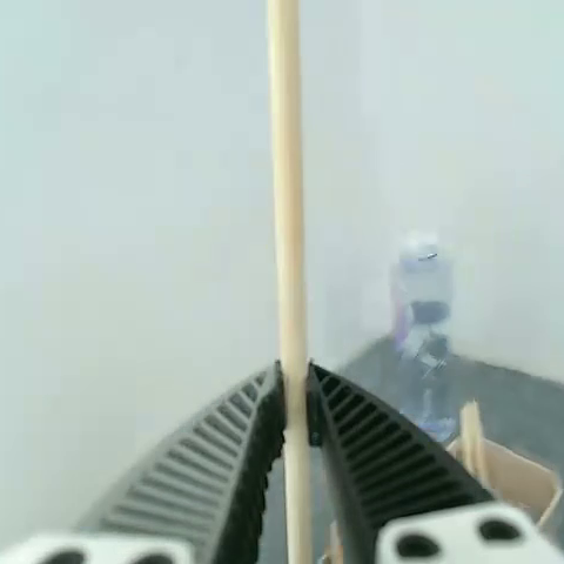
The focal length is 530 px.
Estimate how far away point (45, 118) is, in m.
0.450
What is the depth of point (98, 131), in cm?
48.2
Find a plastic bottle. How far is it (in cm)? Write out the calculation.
Location: (422, 270)
Edges: (393, 339), (447, 337)
Apparent size = √((447 - 393)² + (339 - 337)²) = 54 px
Actual size ≈ 6.0 cm
Depth = focal length × actual size / apparent size = 530 × 6.0 / 54 = 58.9 cm
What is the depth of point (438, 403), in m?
0.597
